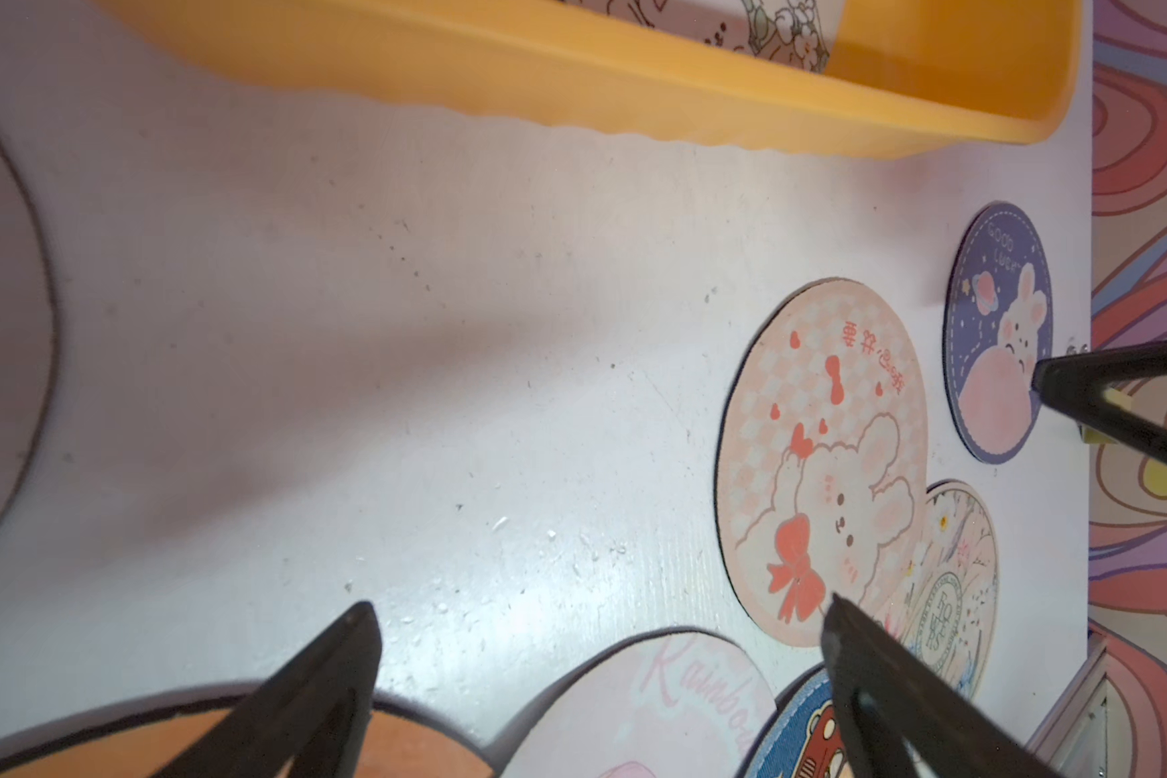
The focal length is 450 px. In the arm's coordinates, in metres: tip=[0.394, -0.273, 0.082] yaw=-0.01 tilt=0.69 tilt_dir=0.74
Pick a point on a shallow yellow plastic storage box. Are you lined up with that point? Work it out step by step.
Shallow yellow plastic storage box: at (954, 58)
Spot straight below the gripper: (496, 534)
Gap right in the image ≈ 0.221 m
Gap up in the image ≈ 0.193 m
Image right, in the arm's axes = (cos(yaw), sin(yaw)) = (cos(-0.01), sin(-0.01)) = (1.000, -0.010)
Image up, in the arm's axes = (-sin(yaw), cos(yaw)) = (0.010, 1.000)
Move = gap right × image right + gap up × image up = 0.221 × (1.000, -0.010) + 0.193 × (0.010, 1.000) = (0.223, 0.191) m
Target = tip + move = (0.394, -0.273) + (0.223, 0.191) = (0.617, -0.082) m
Distance to move = √(0.223² + 0.191²) = 0.294 m
Lined up (within 0.02 m)? 0.294 ≥ 0.02, so no
